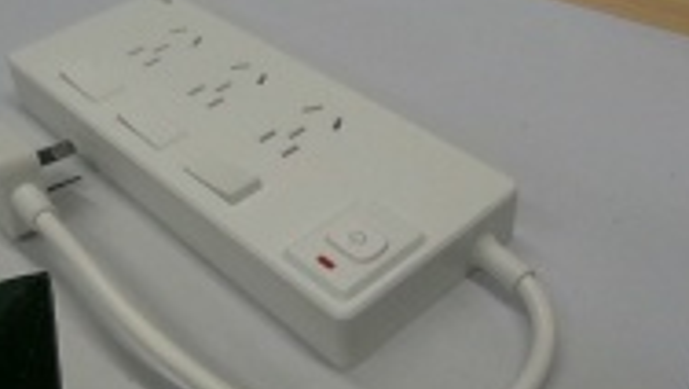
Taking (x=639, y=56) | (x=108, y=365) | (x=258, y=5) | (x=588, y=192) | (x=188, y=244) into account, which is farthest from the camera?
(x=258, y=5)

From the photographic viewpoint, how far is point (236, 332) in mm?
257

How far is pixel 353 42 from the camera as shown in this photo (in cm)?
39.2

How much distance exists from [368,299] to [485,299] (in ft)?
0.165

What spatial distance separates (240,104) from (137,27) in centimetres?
8.2

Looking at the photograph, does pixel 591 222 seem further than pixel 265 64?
No

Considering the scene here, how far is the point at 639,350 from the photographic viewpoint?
0.249 meters

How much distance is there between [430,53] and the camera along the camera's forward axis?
1.259 ft

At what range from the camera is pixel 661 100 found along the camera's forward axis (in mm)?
350

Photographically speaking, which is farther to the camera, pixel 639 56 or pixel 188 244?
pixel 639 56

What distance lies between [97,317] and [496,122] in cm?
18.1

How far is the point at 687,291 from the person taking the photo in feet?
0.877

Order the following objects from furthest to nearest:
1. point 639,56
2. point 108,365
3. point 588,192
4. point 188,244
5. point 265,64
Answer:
point 639,56 > point 265,64 > point 588,192 > point 188,244 > point 108,365

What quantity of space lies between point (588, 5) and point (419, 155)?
0.219 meters

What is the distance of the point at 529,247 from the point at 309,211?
8.0cm

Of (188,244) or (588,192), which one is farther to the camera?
(588,192)

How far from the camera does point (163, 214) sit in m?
0.293

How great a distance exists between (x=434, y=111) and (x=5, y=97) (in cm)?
19.7

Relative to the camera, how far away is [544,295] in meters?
0.254

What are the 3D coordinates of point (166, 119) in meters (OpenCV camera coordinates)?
(-0.068, -0.028, 0.305)

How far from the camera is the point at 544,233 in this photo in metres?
0.290

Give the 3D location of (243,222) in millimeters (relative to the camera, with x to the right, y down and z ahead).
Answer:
(-33, 9, 261)

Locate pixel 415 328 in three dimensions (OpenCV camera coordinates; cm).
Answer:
(2.3, 4.4, 25.7)
